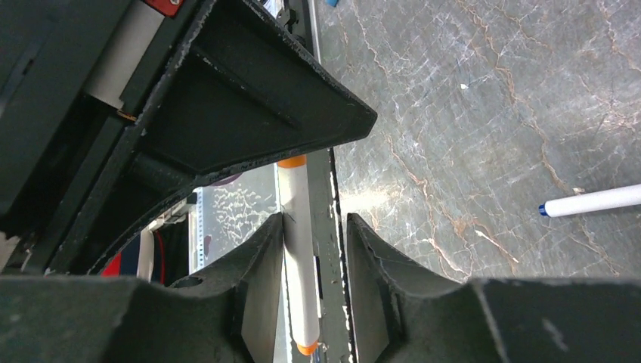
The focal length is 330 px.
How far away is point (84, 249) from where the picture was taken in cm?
9.0

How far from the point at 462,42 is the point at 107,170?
25.6 centimetres

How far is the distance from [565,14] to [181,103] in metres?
0.228

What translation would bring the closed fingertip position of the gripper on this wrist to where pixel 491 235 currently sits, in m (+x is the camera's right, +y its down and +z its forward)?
(0.121, 0.020, 0.074)

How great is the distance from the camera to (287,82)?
11.8 centimetres

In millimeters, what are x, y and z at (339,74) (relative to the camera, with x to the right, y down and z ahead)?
(24, -122, 369)

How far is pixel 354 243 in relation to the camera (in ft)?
0.376

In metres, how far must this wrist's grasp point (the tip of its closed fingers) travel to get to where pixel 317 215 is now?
0.238

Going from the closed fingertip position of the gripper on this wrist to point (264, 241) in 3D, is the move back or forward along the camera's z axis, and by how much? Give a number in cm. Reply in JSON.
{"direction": "back", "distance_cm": 4.4}

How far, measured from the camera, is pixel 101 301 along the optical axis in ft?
0.109

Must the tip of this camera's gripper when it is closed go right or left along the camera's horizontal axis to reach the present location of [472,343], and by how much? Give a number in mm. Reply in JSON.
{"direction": "right", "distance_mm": 18}

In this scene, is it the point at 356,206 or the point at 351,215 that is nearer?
the point at 351,215

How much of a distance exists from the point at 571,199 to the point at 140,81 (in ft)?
0.701

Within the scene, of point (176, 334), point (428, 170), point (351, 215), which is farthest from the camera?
point (428, 170)

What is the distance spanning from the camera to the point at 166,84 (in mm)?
92

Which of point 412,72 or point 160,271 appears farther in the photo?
point 160,271

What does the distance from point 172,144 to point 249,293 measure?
0.185ft

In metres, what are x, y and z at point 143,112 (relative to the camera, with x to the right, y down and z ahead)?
(-0.049, -0.020, 0.090)

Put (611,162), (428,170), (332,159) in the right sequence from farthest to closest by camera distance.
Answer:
(332,159)
(428,170)
(611,162)

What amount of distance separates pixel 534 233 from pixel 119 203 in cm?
22.3

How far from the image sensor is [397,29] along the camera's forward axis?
0.997ft

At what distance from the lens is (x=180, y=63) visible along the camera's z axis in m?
0.094

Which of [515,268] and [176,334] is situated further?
[515,268]

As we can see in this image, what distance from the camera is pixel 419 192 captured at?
0.274 meters

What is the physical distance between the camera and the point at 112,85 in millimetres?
85

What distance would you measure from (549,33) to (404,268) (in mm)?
205

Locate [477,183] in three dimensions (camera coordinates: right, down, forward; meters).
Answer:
(0.114, 0.001, 0.234)
